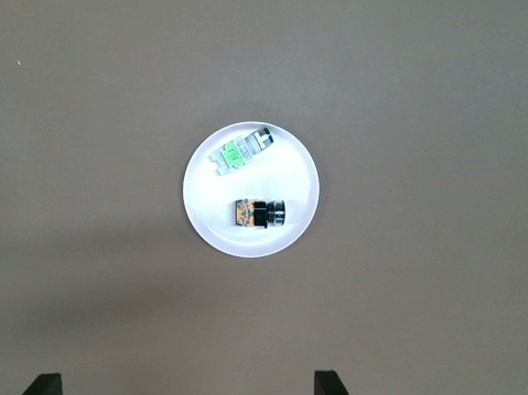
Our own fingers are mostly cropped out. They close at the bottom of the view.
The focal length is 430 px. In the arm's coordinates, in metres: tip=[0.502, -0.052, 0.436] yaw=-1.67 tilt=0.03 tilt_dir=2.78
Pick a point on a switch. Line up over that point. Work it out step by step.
Switch: at (257, 214)
Where the gripper would land: (208, 221)
Error right in the picture ≈ 0.066 m
Error up in the picture ≈ 0.013 m
Picture right, in the arm's axes = (cos(yaw), sin(yaw)) = (cos(-1.67), sin(-1.67)) = (-0.099, -0.995)
Picture up, in the arm's axes = (-sin(yaw), cos(yaw)) = (0.995, -0.099)
Move = error right × picture right + error up × picture up = 0.066 × (-0.099, -0.995) + 0.013 × (0.995, -0.099) = (0.006, -0.067) m
Target = tip + move = (0.502, -0.052) + (0.006, -0.067) = (0.508, -0.119) m
Length of the move = √(0.006² + (-0.067)²) = 0.067 m
Lined up before moving (within 0.02 m)? 0.067 ≥ 0.02, so no
